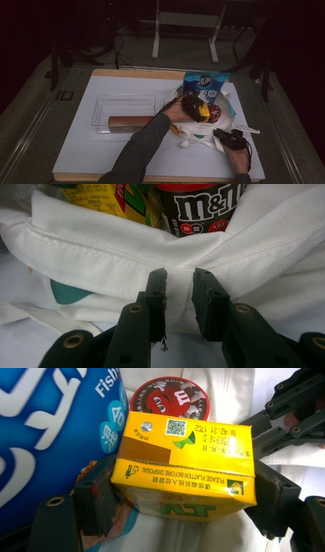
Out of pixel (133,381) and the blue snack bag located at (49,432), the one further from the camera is pixel (133,381).
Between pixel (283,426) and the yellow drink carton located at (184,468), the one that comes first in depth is the yellow drink carton located at (184,468).
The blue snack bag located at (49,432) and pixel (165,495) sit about 5.0 cm from each other.
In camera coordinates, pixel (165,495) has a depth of 7.4 cm.
